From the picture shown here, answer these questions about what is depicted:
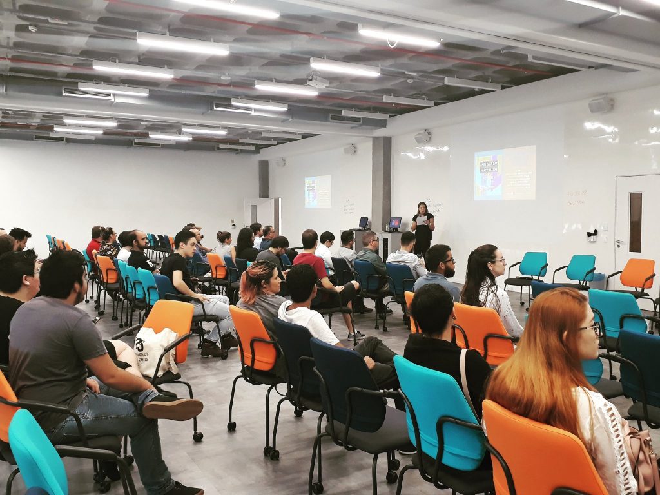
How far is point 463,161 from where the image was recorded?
11.1 metres

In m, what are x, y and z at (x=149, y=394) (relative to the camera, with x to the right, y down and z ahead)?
(-0.89, 0.72, 2.67)

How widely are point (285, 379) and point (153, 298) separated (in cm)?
300

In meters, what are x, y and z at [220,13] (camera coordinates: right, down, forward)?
(-1.27, -2.73, 6.34)

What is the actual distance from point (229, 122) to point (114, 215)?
6.76 metres

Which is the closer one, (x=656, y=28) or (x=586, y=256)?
(x=656, y=28)

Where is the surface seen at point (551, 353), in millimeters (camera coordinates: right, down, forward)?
(696, 333, 1709)

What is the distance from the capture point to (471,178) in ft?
35.8

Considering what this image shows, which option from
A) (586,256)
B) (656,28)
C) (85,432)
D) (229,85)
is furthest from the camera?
(229,85)

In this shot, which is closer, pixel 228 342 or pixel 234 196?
pixel 228 342

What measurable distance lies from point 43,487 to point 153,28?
6821mm

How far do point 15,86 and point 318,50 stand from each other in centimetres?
560

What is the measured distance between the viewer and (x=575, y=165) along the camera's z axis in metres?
8.95

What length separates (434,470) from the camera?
213 cm

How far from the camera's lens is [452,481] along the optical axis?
6.85ft

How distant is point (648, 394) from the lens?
284 cm

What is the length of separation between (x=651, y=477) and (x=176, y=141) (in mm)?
16145

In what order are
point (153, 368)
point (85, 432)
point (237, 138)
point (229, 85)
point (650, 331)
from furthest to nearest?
point (237, 138), point (229, 85), point (650, 331), point (153, 368), point (85, 432)

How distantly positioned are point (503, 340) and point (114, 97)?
8769 mm

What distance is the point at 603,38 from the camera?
6.38 m

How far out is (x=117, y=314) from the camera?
7.80 metres

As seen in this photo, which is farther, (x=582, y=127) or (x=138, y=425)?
(x=582, y=127)

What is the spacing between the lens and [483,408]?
1.77 meters
